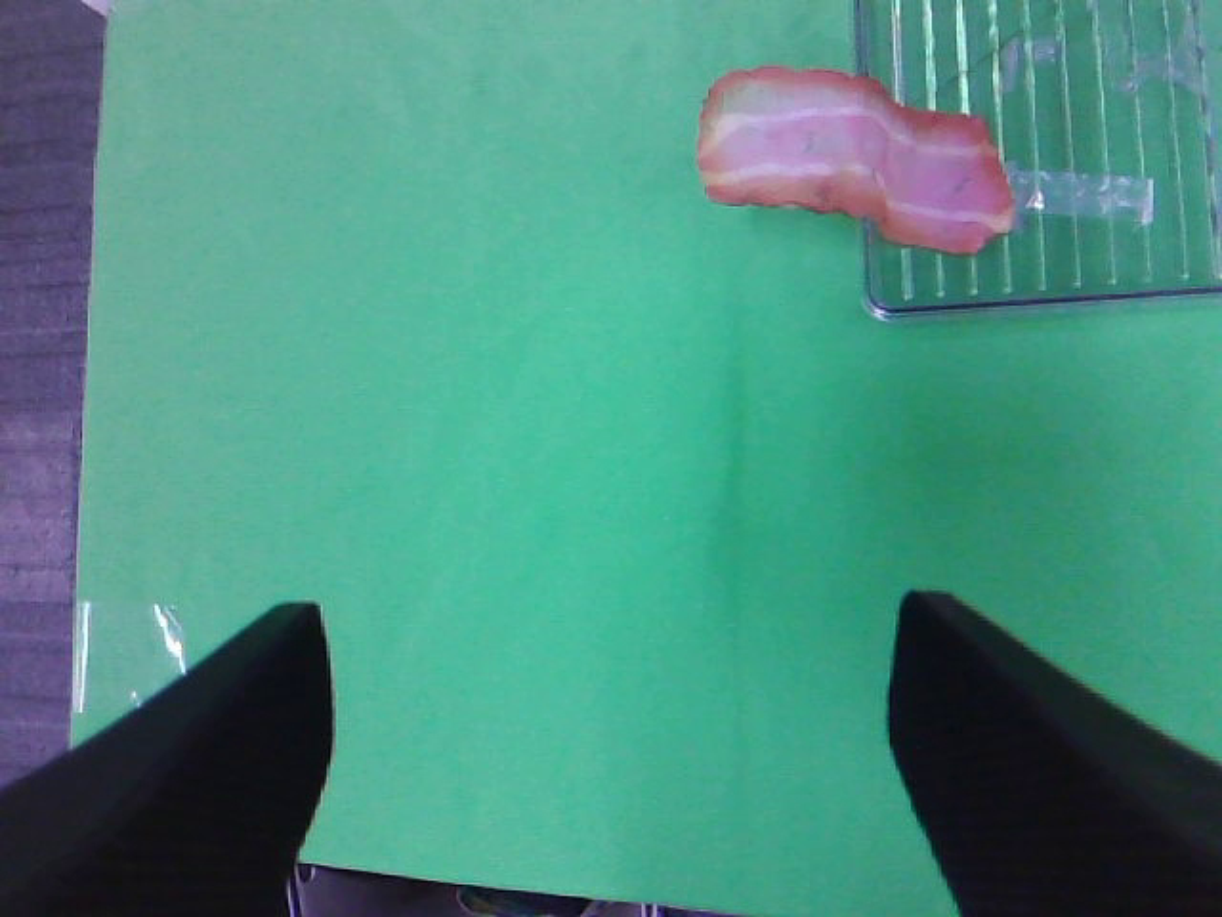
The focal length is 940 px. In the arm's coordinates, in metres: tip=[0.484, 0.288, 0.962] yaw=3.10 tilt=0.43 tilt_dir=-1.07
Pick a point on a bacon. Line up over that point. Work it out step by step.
Bacon: pixel (821, 142)
Where the gripper would land: (740, 506)
Offset right in the picture ≈ 0.027 m
Offset up in the picture ≈ 0.116 m
Picture right, in the arm's axes = (cos(yaw), sin(yaw)) = (cos(3.10), sin(3.10)) = (-0.999, 0.042)
Picture up, in the arm's axes = (-sin(yaw), cos(yaw)) = (-0.042, -0.999)
Move = offset right × picture right + offset up × picture up = 0.027 × (-0.999, 0.042) + 0.116 × (-0.042, -0.999) = (-0.032, -0.115) m
Goal = tip + move = (0.484, 0.288) + (-0.032, -0.115) = (0.452, 0.173) m
Length of the move = √((-0.032)² + (-0.115)²) = 0.119 m
Lined up before moving (within 0.02 m)? 0.119 ≥ 0.02, so no
